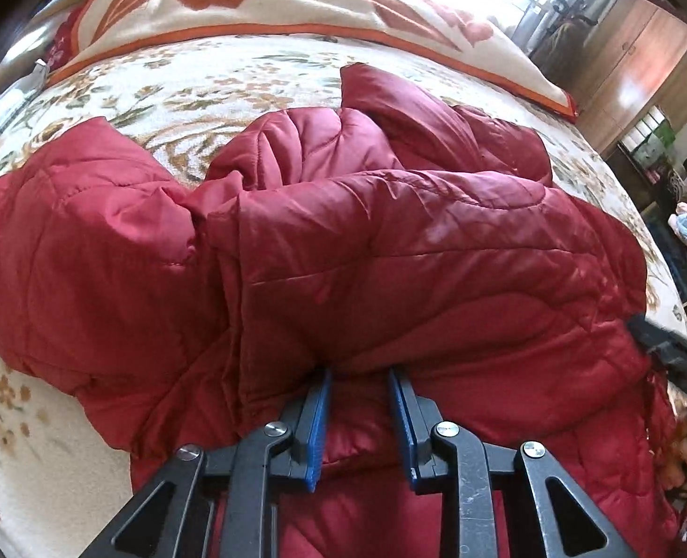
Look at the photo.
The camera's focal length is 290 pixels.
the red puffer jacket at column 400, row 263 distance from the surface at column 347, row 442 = 6.9 cm
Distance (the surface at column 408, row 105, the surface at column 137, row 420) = 25.4 cm
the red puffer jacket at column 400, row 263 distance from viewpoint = 10.3 cm
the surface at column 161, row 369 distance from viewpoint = 9.7 cm
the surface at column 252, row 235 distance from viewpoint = 9.2 cm
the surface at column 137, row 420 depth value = 9.1 cm
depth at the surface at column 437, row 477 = 6.1 cm
